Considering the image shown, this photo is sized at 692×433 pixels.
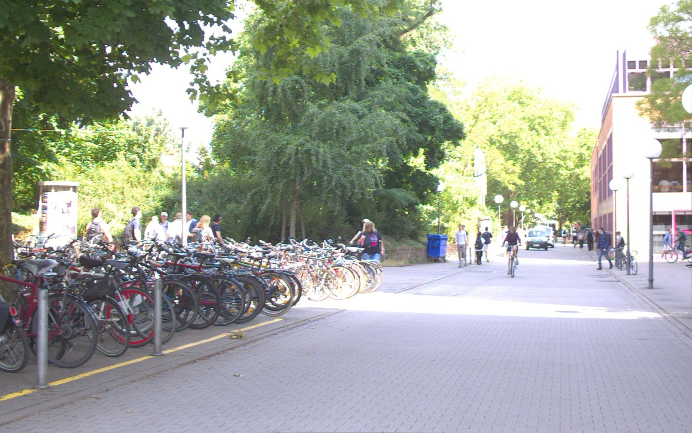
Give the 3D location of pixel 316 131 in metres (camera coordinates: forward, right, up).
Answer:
(42.42, -0.94, 2.75)

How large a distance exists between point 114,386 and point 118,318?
6.74 feet

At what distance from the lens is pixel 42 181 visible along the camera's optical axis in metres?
41.5

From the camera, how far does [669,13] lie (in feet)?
177

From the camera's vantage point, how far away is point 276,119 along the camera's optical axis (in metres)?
44.5

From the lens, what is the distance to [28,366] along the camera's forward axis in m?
11.0

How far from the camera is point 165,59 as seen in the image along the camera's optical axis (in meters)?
11.0

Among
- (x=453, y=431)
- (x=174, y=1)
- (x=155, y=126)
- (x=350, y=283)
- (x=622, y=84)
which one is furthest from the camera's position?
(x=622, y=84)

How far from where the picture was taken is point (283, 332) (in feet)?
54.3

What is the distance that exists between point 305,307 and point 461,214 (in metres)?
50.8

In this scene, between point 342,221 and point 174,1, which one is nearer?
point 174,1

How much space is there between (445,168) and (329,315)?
49869 mm

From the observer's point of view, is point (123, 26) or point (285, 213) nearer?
point (123, 26)

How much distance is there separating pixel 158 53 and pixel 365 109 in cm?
3992

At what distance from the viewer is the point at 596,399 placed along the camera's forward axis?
35.2ft

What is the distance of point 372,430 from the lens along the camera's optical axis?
8.92 m

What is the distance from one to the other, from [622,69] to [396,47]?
25.1 m

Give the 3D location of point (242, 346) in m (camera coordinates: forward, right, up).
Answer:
(14.57, -1.19, -1.57)

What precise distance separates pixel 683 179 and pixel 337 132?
35.2 meters

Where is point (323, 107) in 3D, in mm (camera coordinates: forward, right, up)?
(42167, -691, 3533)

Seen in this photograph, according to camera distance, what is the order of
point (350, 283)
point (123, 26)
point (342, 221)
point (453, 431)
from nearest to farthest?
point (453, 431) → point (123, 26) → point (350, 283) → point (342, 221)

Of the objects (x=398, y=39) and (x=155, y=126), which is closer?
(x=398, y=39)

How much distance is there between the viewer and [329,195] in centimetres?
4300
